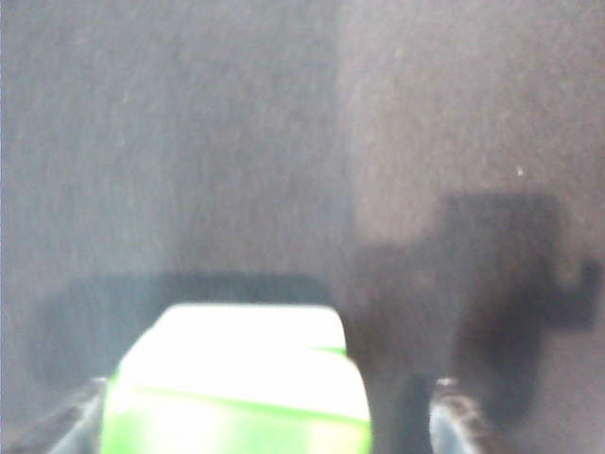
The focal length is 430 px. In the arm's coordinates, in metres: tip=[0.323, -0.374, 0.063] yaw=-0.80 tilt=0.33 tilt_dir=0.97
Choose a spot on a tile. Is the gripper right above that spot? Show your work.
Tile: at (237, 388)
Going straight down, the gripper lands at: (281, 355)
Error right in the picture ~ -0.002 m
Error up in the picture ~ 0.014 m (measured parallel to the ground, though from here the point appears below the landing spot)
Picture right, in the arm's axes = (cos(yaw), sin(yaw)) = (cos(-0.80), sin(-0.80)) = (0.697, -0.717)
Picture up, in the arm's axes = (-sin(yaw), cos(yaw)) = (0.717, 0.697)
Move = error right * picture right + error up * picture up = -0.002 * (0.697, -0.717) + 0.014 * (0.717, 0.697) = (0.009, 0.011) m
New position = tip + move = (0.323, -0.374) + (0.009, 0.011) = (0.332, -0.363) m
Distance to move = sqrt(0.009**2 + 0.011**2) = 0.014 m
Lined up (within 0.02 m)? 0.014 < 0.02, so yes
